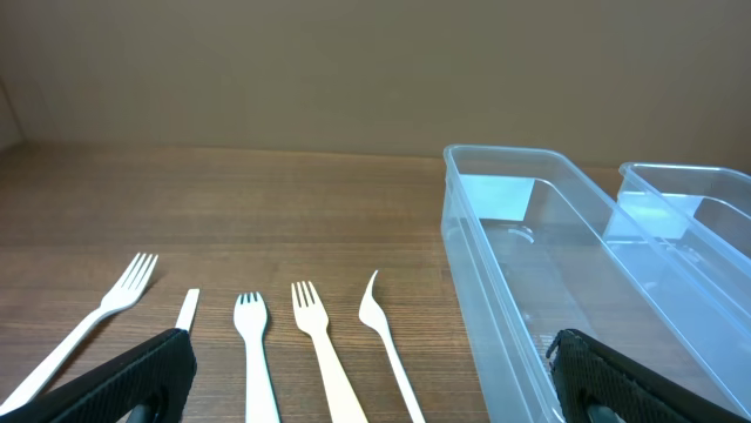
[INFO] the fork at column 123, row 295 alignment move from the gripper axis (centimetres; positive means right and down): -22.2, 13.9
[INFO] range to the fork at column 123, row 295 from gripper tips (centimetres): 32.6
